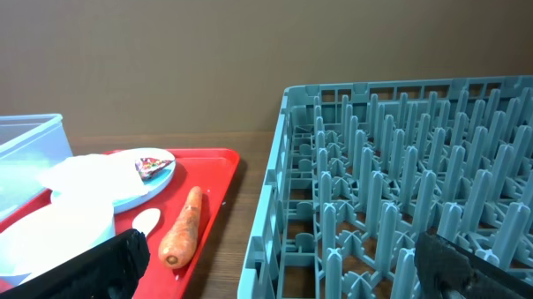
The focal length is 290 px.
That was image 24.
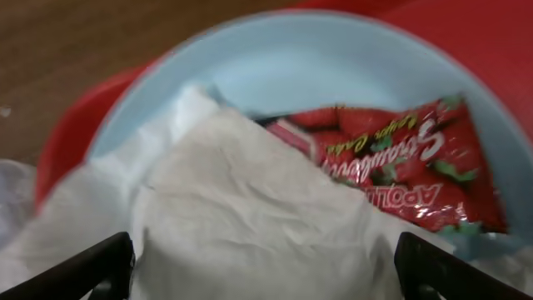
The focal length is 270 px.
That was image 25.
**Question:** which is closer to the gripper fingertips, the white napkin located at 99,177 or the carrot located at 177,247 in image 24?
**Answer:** the carrot

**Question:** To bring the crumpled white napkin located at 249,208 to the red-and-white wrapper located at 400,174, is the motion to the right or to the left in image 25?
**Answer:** right

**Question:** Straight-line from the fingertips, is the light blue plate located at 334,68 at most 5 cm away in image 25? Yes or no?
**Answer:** no

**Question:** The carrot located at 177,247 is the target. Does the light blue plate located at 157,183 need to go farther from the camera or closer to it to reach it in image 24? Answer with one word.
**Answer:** closer

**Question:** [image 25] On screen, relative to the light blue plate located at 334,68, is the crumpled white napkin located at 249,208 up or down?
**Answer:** down

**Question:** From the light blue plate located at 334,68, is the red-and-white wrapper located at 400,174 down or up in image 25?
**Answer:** down

